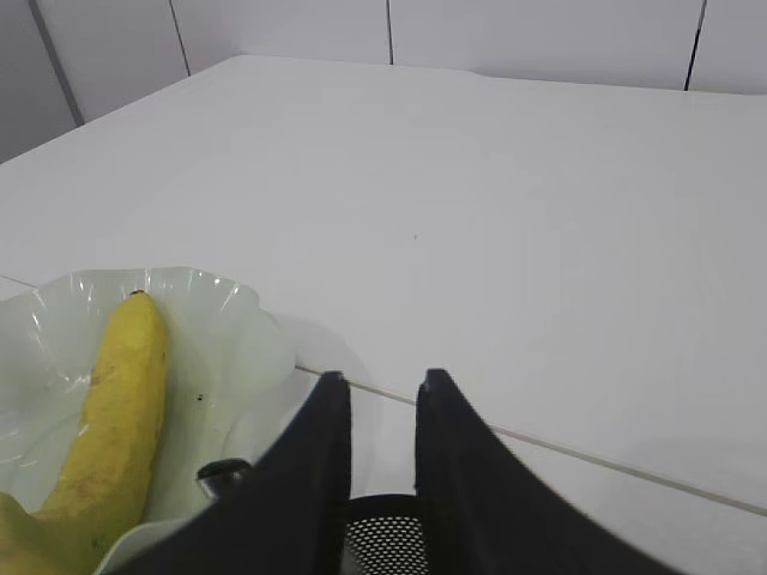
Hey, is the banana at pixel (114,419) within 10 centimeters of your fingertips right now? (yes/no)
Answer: no
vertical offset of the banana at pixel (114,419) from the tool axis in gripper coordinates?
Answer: 12.1 centimeters down
